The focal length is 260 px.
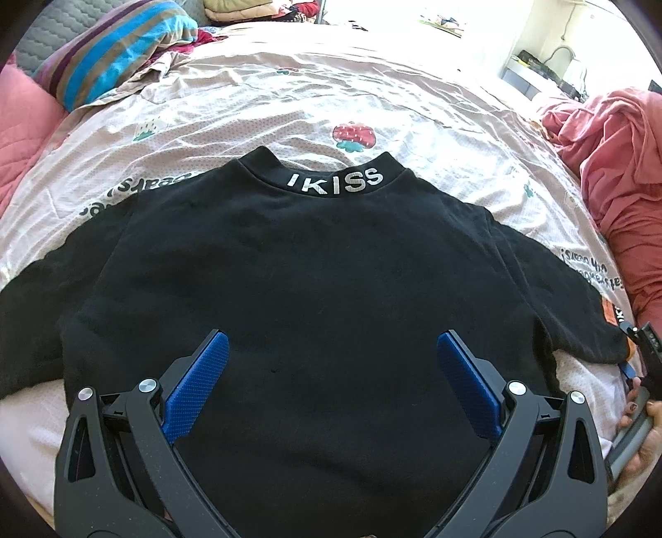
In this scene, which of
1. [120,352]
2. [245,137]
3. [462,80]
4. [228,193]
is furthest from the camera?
[462,80]

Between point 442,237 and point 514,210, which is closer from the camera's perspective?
point 442,237

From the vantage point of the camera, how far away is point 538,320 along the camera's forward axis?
0.17 meters

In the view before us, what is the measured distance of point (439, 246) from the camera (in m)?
0.21

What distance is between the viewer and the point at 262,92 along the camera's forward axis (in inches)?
12.88

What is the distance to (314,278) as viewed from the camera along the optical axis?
7.00 inches

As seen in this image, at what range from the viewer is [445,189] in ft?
0.89

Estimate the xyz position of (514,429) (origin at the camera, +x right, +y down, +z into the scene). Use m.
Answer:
(0.049, 0.044, 0.043)

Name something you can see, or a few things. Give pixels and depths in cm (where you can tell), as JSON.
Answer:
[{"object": "striped pillow", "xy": [112, 50]}, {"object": "black sweatshirt", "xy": [298, 269], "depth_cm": 18.0}, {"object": "pale strawberry-print sheet", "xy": [356, 104], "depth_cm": 34.5}, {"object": "pink blanket", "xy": [617, 166]}]

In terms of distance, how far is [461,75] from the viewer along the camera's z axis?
75.8 centimetres

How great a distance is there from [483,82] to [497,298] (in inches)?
46.86

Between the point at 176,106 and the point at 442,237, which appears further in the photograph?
the point at 176,106

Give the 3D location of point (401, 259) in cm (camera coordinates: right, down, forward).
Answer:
(5.6, -0.4, 19.6)

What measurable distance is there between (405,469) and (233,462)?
96mm

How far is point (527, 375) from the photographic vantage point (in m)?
0.15

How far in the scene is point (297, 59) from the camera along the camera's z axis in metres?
0.41

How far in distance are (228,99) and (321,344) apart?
0.37 metres

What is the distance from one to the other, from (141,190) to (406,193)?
0.27 meters
